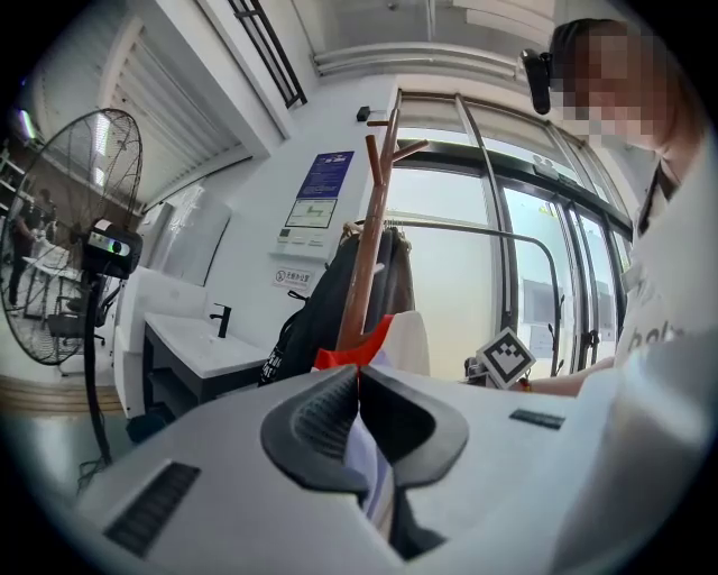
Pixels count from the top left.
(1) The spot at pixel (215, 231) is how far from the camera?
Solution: 44.3 inches.
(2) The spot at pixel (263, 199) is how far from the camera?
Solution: 44.9 inches.
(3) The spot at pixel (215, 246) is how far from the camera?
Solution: 44.7 inches.
